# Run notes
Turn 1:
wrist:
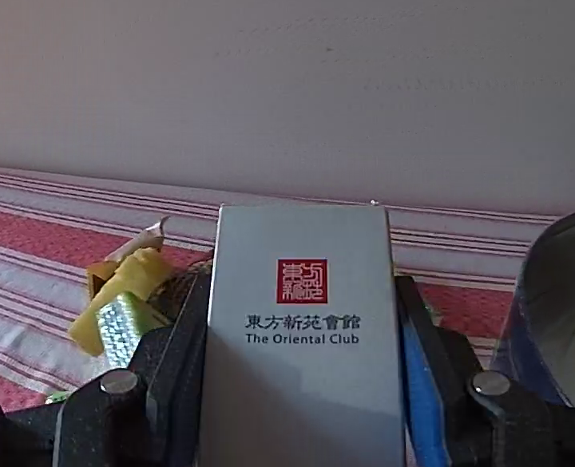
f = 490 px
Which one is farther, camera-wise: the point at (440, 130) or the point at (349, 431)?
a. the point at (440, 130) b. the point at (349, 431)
a
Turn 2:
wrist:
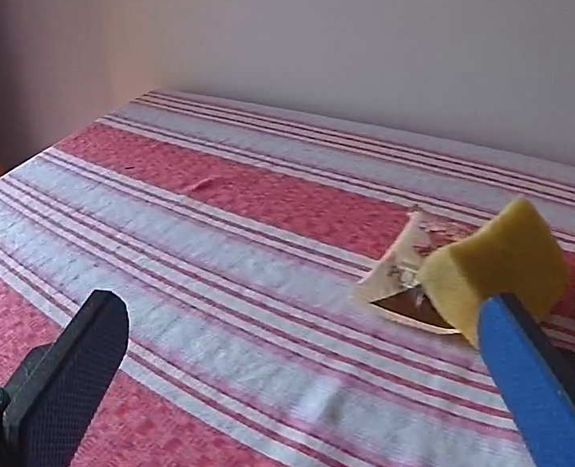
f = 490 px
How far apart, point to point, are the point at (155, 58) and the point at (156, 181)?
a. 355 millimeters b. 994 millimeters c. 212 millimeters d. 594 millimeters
c
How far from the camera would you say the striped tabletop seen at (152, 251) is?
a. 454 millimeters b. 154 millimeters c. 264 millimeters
c
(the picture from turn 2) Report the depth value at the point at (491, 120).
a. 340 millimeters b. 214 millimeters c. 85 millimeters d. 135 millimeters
a
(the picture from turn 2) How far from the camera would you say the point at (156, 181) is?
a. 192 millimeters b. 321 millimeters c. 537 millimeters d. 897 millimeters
b
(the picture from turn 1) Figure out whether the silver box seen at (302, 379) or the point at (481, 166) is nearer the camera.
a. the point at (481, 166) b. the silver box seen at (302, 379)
b
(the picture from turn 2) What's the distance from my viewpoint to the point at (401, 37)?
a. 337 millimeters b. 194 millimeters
a
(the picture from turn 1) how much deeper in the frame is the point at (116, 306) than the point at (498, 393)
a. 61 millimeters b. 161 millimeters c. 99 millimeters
b
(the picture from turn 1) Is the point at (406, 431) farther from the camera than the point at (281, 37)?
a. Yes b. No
b
